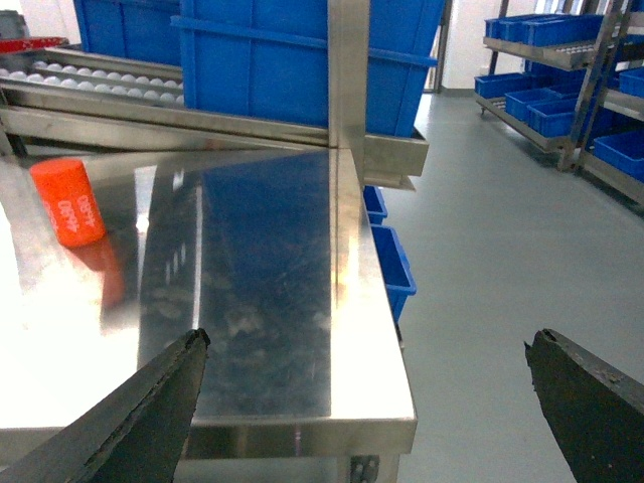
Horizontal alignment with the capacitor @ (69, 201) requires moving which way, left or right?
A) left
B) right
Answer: A
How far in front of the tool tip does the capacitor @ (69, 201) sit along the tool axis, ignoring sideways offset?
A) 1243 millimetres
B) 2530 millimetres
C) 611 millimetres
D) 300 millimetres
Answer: D
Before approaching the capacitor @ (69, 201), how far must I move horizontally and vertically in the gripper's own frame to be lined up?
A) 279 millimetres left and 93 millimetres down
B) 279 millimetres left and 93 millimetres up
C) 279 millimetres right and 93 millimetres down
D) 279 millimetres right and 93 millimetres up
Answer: A
